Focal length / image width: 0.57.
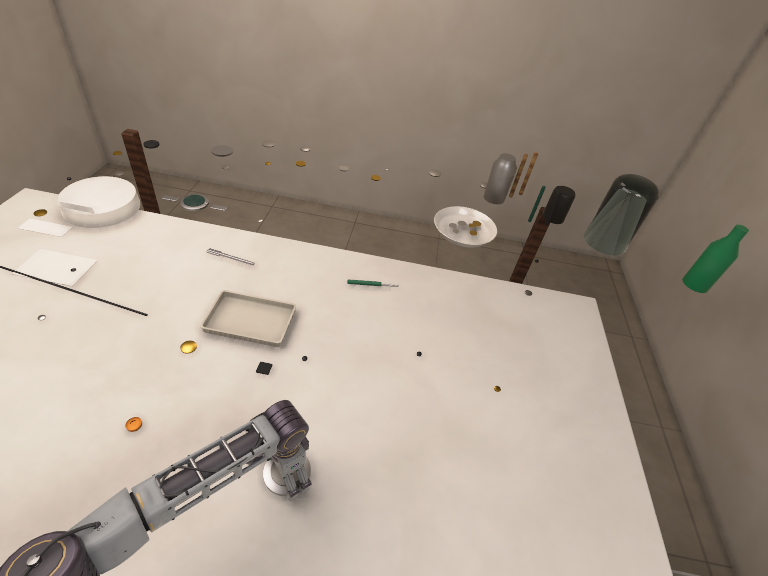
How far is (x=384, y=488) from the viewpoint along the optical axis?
1.061 metres

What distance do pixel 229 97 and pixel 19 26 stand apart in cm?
109.6

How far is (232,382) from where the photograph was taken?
1.217 m

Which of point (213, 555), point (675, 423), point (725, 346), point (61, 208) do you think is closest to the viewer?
point (213, 555)

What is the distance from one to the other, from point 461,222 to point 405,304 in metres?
0.538

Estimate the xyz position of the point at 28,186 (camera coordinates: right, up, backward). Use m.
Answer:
(-2.124, 0.606, -2.661)

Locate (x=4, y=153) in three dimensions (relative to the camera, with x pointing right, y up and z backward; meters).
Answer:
(-2.102, 0.745, -2.467)

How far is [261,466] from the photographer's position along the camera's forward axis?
1063 mm

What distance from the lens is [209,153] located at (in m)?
3.107

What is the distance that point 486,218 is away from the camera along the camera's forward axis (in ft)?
6.156

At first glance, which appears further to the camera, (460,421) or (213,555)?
(460,421)

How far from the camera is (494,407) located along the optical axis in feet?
4.136

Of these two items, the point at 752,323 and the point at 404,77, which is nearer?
the point at 752,323

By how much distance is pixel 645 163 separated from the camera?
2694 millimetres

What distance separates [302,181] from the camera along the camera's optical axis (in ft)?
10.321

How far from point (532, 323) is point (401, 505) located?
0.774 metres

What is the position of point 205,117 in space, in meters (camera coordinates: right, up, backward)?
(-1.174, 1.121, -2.929)

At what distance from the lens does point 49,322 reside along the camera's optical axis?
1285 mm

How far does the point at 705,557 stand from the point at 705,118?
86.40 inches

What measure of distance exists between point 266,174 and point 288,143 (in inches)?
12.38

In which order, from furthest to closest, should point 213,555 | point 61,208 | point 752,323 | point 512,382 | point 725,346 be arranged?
point 725,346
point 752,323
point 61,208
point 512,382
point 213,555

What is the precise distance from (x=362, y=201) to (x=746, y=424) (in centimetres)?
243.4

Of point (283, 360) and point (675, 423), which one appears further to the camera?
point (675, 423)
